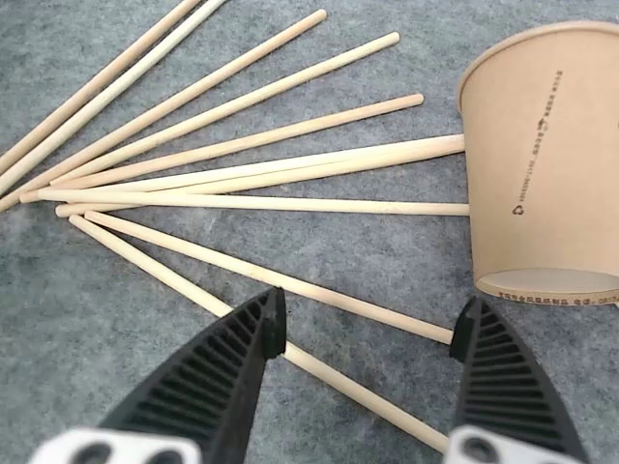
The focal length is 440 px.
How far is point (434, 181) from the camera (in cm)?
19.9
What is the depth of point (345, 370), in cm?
16.5
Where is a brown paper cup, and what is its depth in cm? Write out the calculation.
Pixel: (538, 97)
Opposite edges: (538, 28), (538, 303)
Span in pixels = 303 - 28 = 275 px
Real span: about 9.4 cm
Distance from the camera = focal length * real span / span in pixels = 440 * 9.4 / 275 = 15.0 cm
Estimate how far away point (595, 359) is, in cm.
16.7
